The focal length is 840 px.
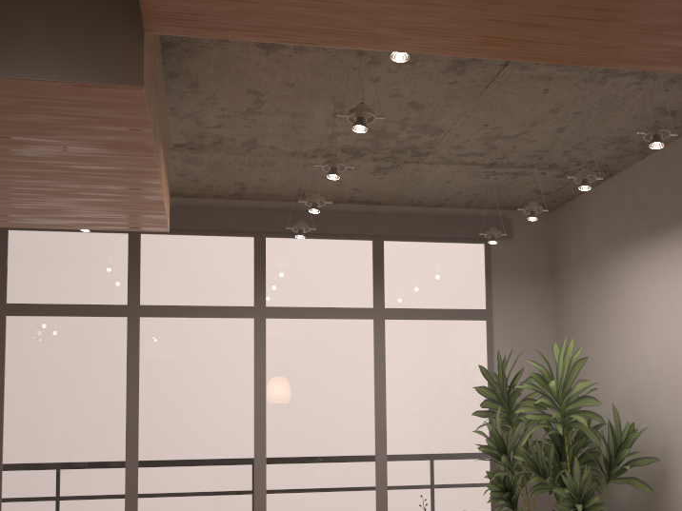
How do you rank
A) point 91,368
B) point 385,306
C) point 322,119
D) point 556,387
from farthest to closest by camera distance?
1. point 385,306
2. point 91,368
3. point 556,387
4. point 322,119

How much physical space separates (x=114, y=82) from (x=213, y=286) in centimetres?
442

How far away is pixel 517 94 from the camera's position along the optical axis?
4.88 m

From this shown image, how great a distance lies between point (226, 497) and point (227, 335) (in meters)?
1.32

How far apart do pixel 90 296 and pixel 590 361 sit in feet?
13.4

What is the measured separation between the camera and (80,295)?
270 inches

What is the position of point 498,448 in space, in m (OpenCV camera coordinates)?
(1.22, 1.49, 6.34)

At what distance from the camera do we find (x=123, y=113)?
9.66 feet

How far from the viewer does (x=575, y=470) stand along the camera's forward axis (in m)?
5.53

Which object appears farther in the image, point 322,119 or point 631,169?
point 631,169

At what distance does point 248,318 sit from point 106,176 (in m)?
3.46

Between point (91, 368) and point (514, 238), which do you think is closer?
point (91, 368)

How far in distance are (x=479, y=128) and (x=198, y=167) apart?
2098 mm

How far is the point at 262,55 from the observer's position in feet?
14.4

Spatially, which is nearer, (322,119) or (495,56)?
(495,56)

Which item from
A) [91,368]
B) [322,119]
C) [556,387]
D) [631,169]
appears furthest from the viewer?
[91,368]

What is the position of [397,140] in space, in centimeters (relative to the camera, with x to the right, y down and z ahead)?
(38, -76, 568)

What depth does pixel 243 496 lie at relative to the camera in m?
6.76

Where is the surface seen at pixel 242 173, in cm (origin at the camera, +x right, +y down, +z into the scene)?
(-74, -61, 645)

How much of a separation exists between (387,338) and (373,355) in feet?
0.62

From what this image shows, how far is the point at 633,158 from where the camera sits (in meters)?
6.08

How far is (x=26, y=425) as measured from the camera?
6599 millimetres

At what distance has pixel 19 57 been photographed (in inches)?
105
